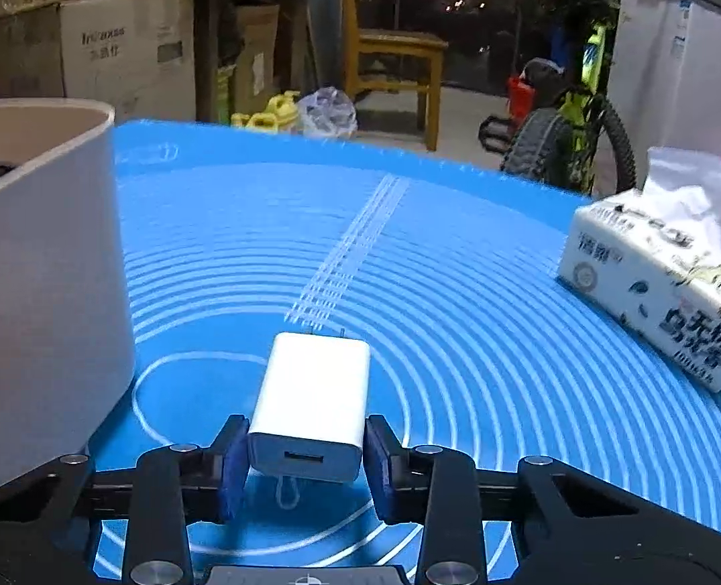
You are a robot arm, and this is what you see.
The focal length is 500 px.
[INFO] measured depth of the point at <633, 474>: 0.18 meters
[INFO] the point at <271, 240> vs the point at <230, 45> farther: the point at <230, 45>
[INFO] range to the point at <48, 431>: 0.14 meters
